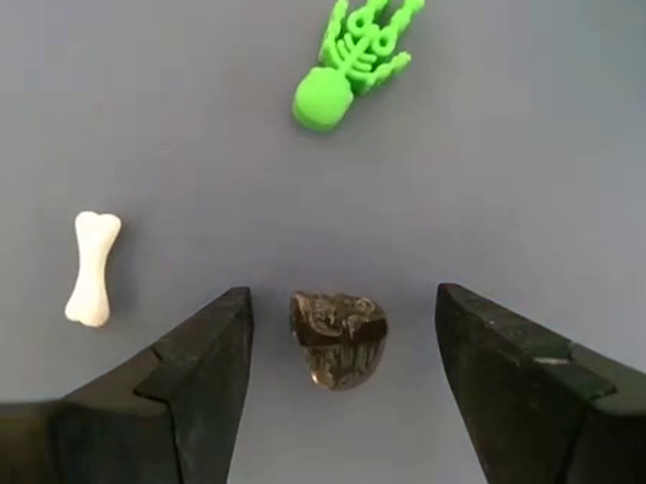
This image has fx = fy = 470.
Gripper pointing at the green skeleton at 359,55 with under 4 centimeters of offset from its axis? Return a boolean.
false
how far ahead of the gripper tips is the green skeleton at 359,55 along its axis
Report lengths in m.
About 0.007 meters along the axis.
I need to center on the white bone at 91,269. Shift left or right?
It's left for the white bone at 91,269.
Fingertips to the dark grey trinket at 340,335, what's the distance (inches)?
I estimate 0.4 inches.
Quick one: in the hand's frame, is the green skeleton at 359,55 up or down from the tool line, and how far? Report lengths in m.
It's 0.057 meters up in the gripper's frame.
